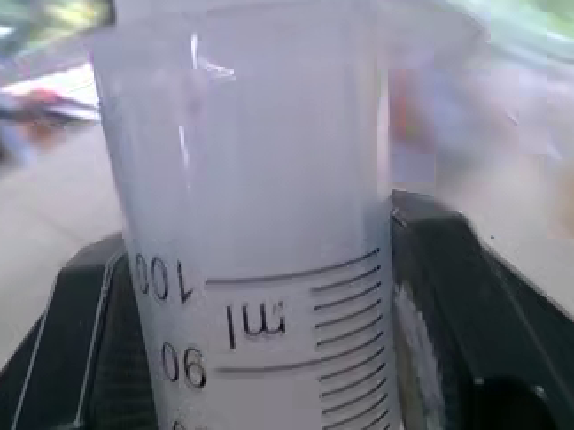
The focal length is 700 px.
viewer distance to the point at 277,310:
76 millimetres
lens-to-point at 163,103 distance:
72 millimetres
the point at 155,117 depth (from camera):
73 millimetres
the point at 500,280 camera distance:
73 millimetres
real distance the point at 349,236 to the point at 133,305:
27 millimetres
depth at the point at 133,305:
82 millimetres
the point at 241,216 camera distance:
73 millimetres
